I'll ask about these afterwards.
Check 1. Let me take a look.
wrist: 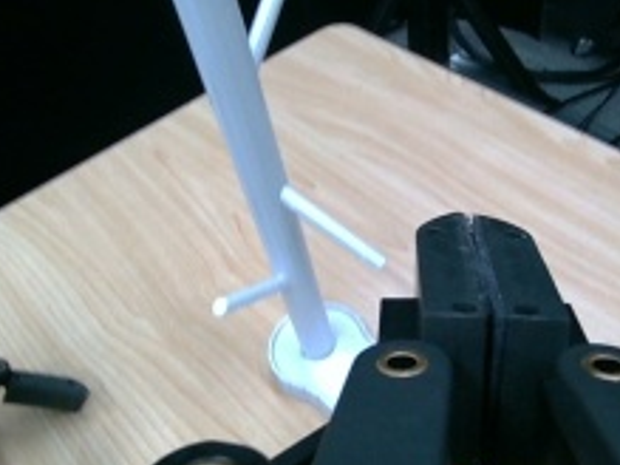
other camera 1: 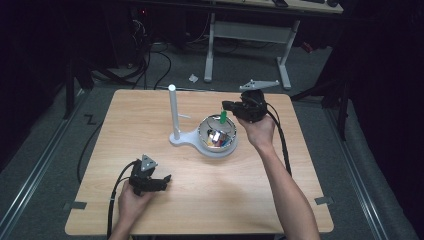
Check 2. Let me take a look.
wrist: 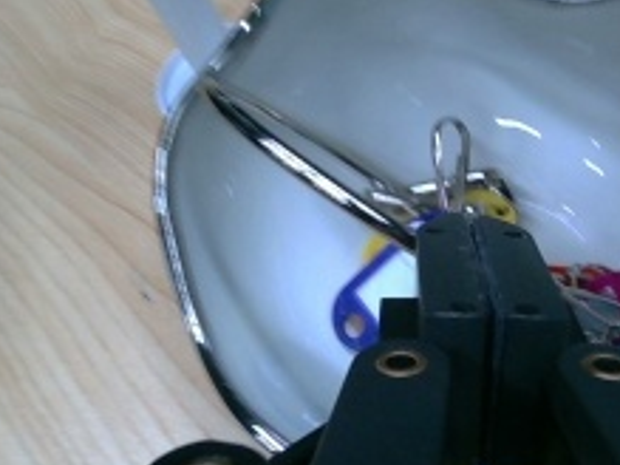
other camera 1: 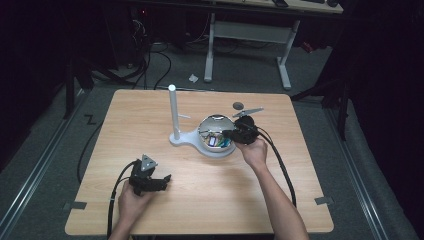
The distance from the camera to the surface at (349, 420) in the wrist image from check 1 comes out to six centimetres.
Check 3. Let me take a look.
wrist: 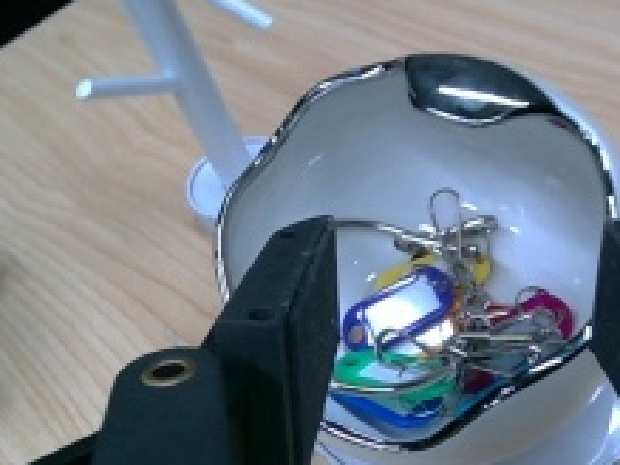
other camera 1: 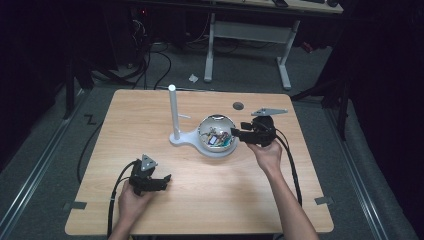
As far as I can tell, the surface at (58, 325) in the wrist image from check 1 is forty-three centimetres from the camera.
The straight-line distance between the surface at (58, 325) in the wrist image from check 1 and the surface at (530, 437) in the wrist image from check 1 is forty centimetres.
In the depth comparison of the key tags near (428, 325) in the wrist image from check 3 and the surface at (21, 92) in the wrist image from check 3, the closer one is the key tags near (428, 325) in the wrist image from check 3.
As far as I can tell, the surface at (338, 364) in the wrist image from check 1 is thirty-five centimetres from the camera.
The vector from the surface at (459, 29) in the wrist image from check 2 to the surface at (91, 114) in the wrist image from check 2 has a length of twenty centimetres.
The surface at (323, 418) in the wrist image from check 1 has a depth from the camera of thirty-four centimetres.
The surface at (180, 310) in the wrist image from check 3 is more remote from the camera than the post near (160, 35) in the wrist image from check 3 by five centimetres.
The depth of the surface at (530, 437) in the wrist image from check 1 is eight centimetres.
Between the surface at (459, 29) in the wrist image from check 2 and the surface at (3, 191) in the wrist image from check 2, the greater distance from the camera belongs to the surface at (3, 191) in the wrist image from check 2.
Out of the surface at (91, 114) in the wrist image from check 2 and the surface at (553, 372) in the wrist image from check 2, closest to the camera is the surface at (553, 372) in the wrist image from check 2.
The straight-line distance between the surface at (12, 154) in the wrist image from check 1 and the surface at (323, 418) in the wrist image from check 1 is one hundred fourteen centimetres.
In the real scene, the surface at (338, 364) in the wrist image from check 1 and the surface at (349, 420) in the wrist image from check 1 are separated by twenty-nine centimetres, point to point.
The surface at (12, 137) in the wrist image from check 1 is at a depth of one hundred twenty-seven centimetres.
